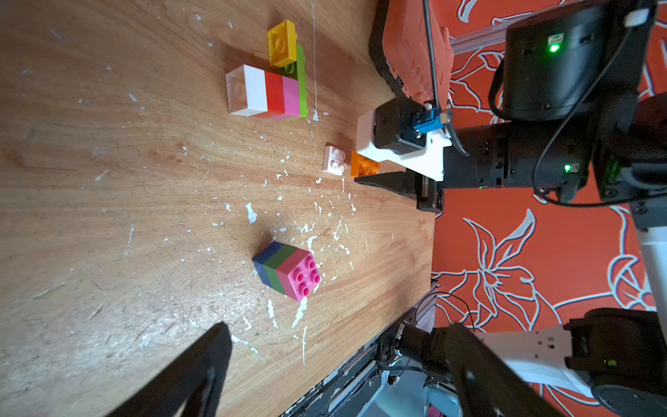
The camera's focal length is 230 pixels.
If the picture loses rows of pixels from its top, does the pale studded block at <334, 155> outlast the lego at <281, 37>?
yes
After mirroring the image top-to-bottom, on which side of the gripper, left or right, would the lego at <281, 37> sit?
left
